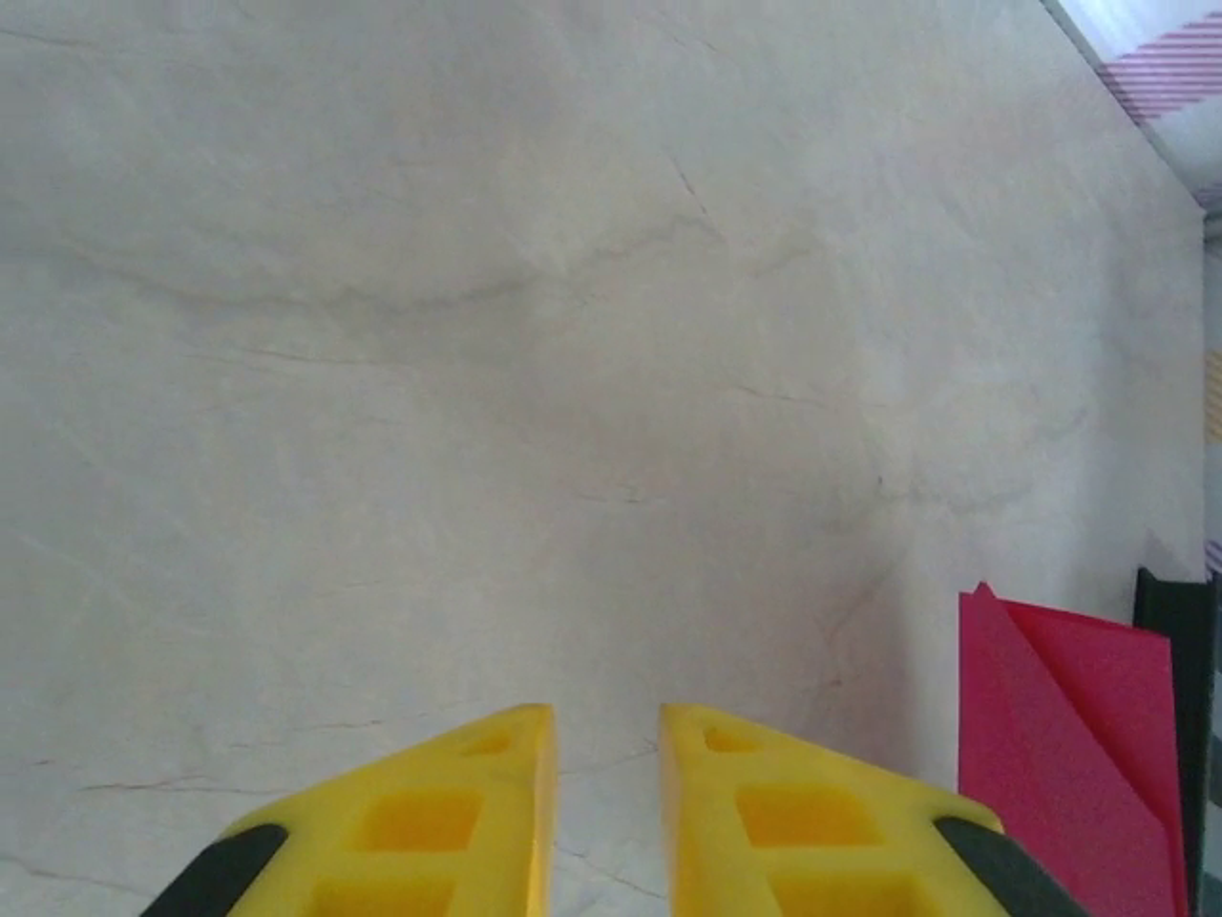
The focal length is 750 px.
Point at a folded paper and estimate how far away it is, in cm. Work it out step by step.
Pixel: (1070, 746)
Edge pixels: (959, 750), (1177, 750)
Span in pixels = 1177 - 959 = 218 px
True span ≈ 7.4 cm
Distance = focal length × true span / span in pixels = 750 × 7.4 / 218 = 25.5 cm
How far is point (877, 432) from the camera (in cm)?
32.8
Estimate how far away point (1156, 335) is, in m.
0.57
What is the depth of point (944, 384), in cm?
36.7
